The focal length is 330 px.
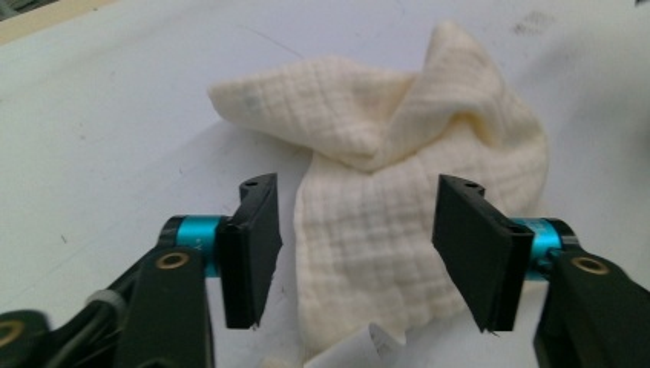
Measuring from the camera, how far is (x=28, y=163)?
0.642 ft

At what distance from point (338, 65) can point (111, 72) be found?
17.5 centimetres

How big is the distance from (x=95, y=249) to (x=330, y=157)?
129 millimetres

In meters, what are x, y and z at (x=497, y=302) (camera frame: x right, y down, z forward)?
(0.037, 0.026, 0.071)

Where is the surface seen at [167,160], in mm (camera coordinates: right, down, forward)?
(-95, -14, 200)

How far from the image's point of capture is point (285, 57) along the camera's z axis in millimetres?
260

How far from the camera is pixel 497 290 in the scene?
7.1cm

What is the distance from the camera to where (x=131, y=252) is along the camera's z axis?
16.7 cm

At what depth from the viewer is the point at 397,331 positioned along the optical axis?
0.148 metres

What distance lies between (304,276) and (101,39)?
0.260 m

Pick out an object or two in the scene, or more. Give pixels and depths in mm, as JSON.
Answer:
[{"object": "cloth", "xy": [368, 138], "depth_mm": 174}]

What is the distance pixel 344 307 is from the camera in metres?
0.148

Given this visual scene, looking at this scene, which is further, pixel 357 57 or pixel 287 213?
pixel 357 57

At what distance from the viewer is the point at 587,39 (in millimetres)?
289

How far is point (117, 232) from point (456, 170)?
17.4 cm

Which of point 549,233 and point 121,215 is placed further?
point 121,215

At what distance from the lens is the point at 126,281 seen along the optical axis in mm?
66

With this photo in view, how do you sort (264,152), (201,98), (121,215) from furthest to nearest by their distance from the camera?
(201,98), (264,152), (121,215)
